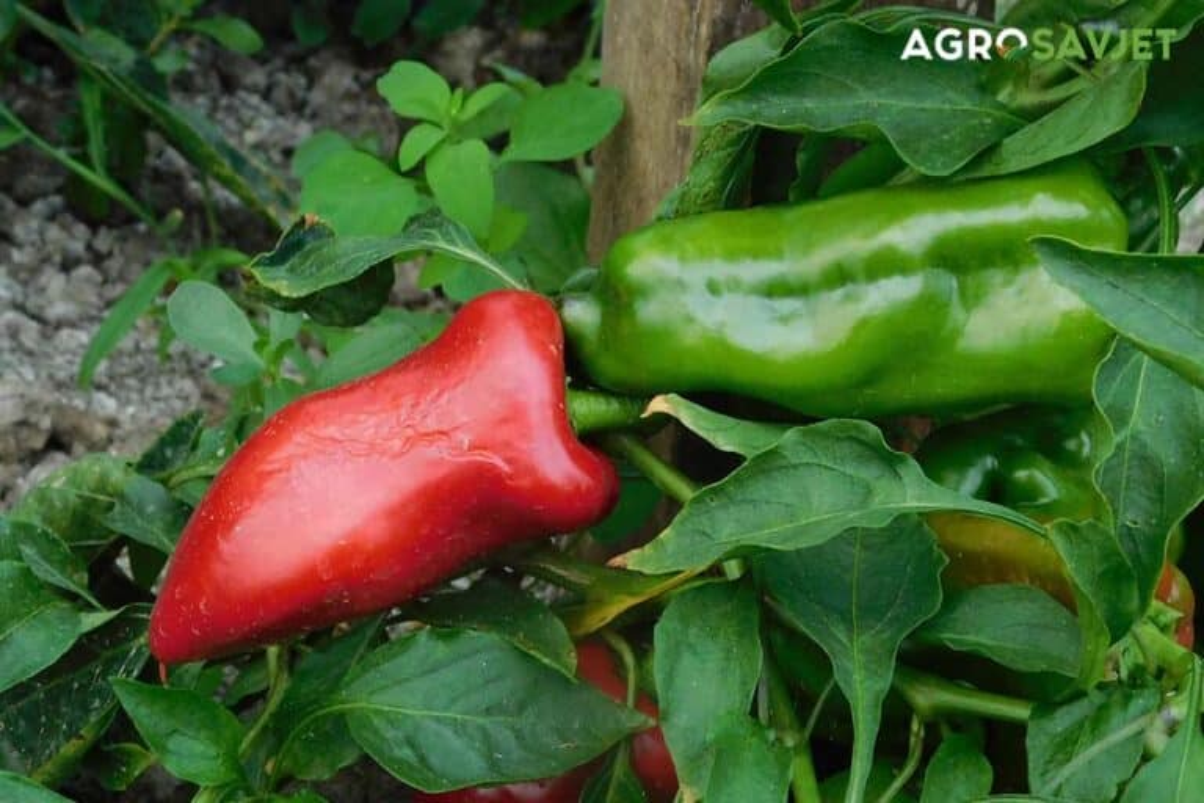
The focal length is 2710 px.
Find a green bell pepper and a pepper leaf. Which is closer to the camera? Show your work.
Green bell pepper: at (858, 298), depth ≈ 71.0 cm
Pepper leaf: at (803, 497), depth ≈ 63.9 cm
Compare the depths: 63.9 < 71.0
Answer: pepper leaf
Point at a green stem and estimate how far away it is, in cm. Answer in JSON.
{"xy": [955, 698], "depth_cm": 69.4}
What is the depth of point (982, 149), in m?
0.708
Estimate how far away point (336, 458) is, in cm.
70.4
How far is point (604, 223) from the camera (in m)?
0.863
